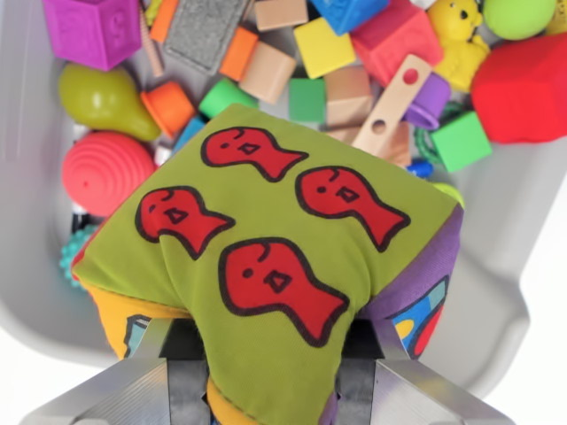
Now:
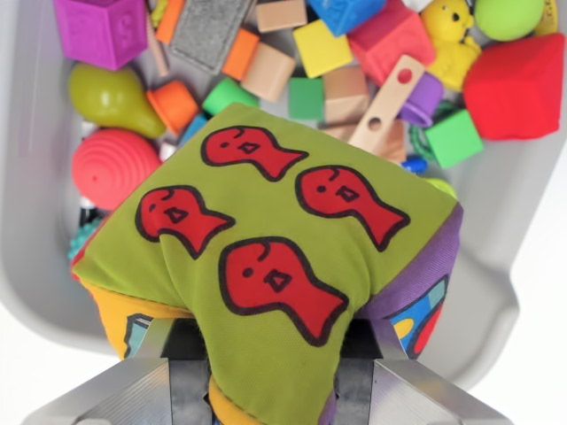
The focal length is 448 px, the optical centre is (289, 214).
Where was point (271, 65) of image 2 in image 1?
[271, 65]
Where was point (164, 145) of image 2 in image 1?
[159, 149]
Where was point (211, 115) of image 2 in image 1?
[208, 117]
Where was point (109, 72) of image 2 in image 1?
[101, 72]
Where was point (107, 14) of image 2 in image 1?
[98, 12]
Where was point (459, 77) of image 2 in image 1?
[467, 77]
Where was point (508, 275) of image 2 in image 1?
[517, 284]
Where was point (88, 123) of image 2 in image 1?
[79, 126]
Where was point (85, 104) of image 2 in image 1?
[76, 106]
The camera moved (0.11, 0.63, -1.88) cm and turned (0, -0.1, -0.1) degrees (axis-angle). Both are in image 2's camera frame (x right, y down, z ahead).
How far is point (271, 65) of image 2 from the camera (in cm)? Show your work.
Same point in image 1: (271, 65)
Lens distortion: small
With the camera's turn undone = (271, 65) rotated by (0, 0.1, 0.1) degrees = (272, 65)
Disparity in x = 272 − 271 = 1 px, too small to triangulate
Depth ≈ 43.6 cm
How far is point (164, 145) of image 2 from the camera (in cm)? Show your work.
Same point in image 1: (159, 149)
Lens distortion: small
With the camera's turn undone = (159, 149) rotated by (0, 0.1, 0.1) degrees = (160, 149)
Disparity in x = 160 − 164 = -4 px, too small to triangulate
Depth ≈ 47.9 cm
